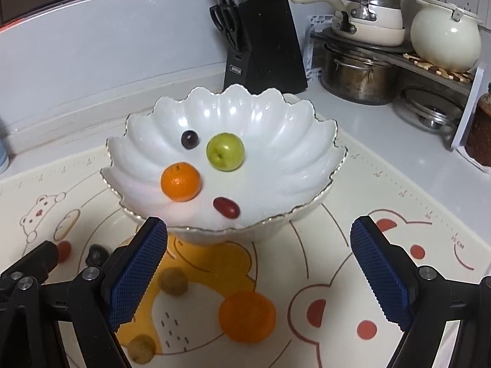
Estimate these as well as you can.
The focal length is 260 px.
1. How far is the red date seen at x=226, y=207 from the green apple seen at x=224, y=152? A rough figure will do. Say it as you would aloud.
Seven centimetres
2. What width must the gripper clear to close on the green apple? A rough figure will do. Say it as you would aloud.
Five centimetres
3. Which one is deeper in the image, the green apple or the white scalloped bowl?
The white scalloped bowl
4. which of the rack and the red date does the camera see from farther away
The rack
